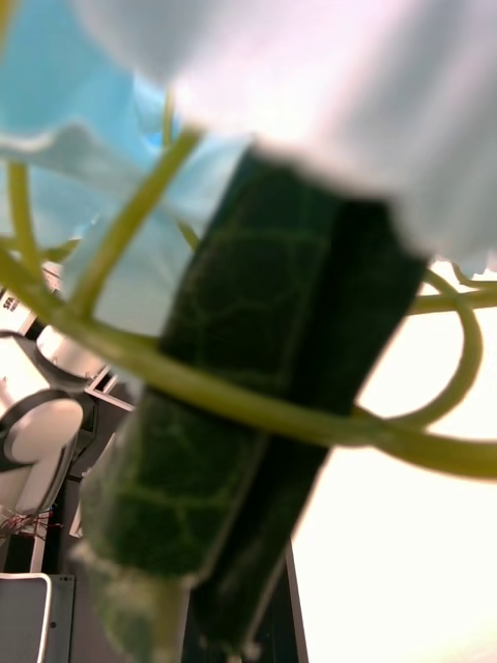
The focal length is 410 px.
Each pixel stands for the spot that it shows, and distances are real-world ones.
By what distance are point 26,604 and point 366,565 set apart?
2.391 metres

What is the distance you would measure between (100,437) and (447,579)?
2.953m

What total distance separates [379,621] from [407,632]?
0.095ft

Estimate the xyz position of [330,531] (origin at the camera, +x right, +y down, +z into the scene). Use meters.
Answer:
(0.104, 0.236, 0.479)

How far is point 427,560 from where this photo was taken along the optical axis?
1.272 ft

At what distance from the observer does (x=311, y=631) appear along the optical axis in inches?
17.33

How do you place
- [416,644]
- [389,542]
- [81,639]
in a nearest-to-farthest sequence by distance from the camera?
[416,644]
[389,542]
[81,639]

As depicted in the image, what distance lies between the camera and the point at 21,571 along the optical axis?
241.3 centimetres

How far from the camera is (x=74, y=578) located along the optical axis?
231.3 cm

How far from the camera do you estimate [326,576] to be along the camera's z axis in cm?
45.6

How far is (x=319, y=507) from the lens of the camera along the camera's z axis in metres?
0.507

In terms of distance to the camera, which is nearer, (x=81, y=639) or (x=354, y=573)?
(x=354, y=573)

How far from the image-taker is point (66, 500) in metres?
2.860

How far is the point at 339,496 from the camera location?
0.492 meters

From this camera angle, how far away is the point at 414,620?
372 millimetres

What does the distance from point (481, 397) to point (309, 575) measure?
28.2cm

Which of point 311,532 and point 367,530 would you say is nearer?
point 367,530

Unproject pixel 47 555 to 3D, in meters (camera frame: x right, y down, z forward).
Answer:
(-1.255, 1.431, 2.582)

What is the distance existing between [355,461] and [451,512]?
0.125 m

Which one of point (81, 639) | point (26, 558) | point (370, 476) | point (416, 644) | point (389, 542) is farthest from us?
point (26, 558)

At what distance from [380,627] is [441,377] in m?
0.263

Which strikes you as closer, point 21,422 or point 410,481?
point 410,481

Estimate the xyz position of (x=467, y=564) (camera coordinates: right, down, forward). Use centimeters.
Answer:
(20.2, 20.8, 36.2)
